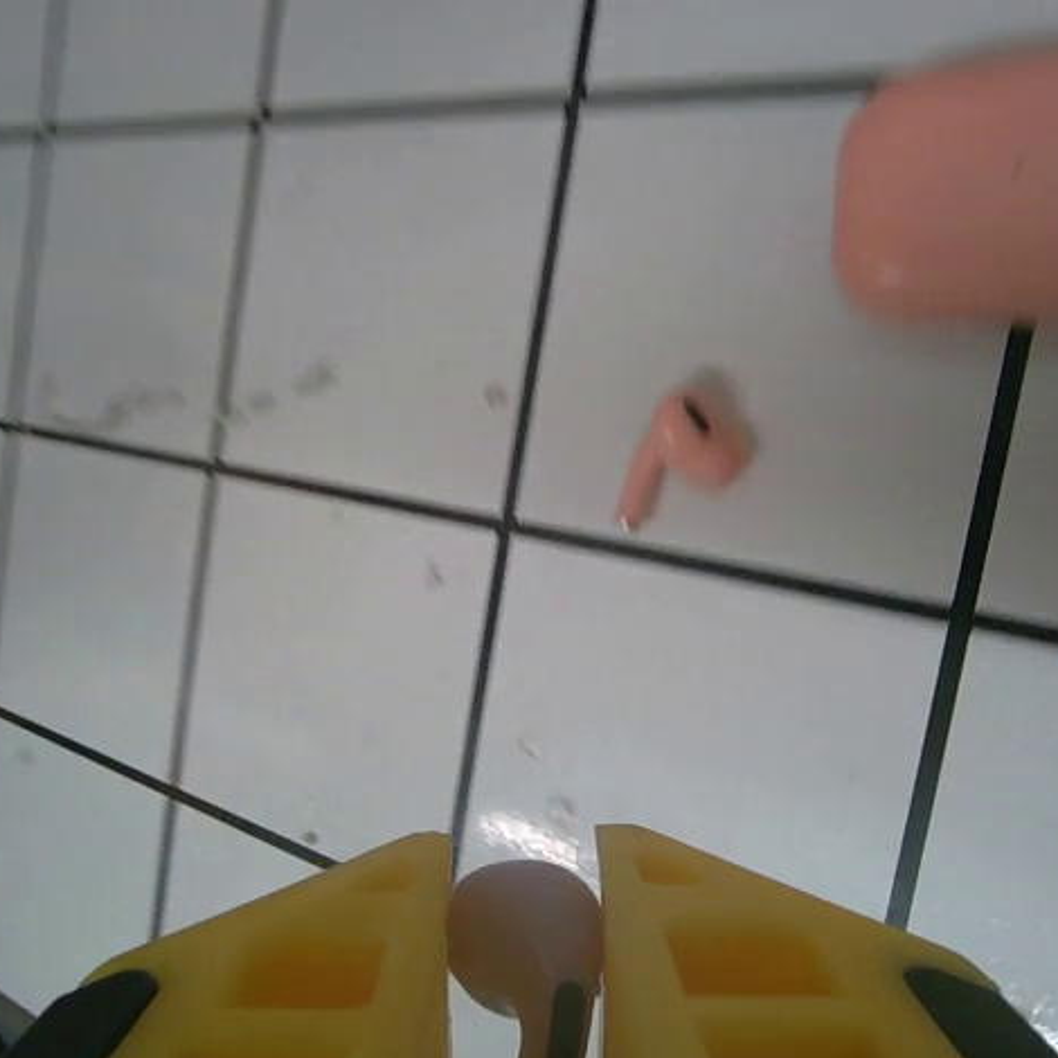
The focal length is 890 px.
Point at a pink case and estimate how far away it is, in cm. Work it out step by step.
Position in the image: (1050, 181)
Edge pixels: (1029, 52), (1029, 318)
Size in pixels = 318 - 52 = 266 px
Physical size ~ 4.4 cm
Depth = focal length * physical size / size in pixels = 890 * 4.4 / 266 = 14.7 cm
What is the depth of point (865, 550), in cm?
17.5
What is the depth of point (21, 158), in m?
0.305
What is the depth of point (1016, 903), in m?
0.162
